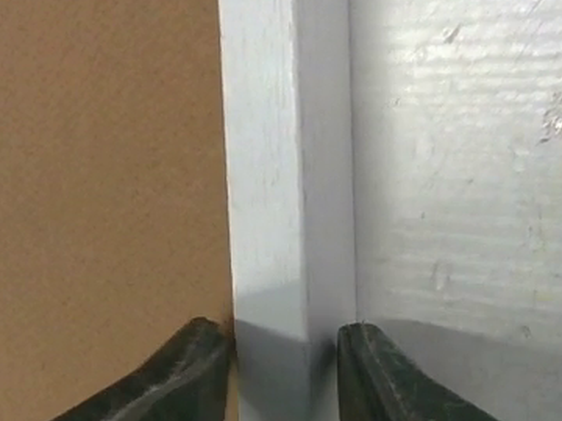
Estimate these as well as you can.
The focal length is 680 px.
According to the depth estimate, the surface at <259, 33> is 0.137 meters from the camera.
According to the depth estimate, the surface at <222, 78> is 0.142 meters from the camera.
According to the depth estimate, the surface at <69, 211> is 0.178 meters from the camera.
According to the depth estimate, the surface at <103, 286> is 0.175 meters from the camera.
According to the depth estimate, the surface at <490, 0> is 0.137 meters from the camera.
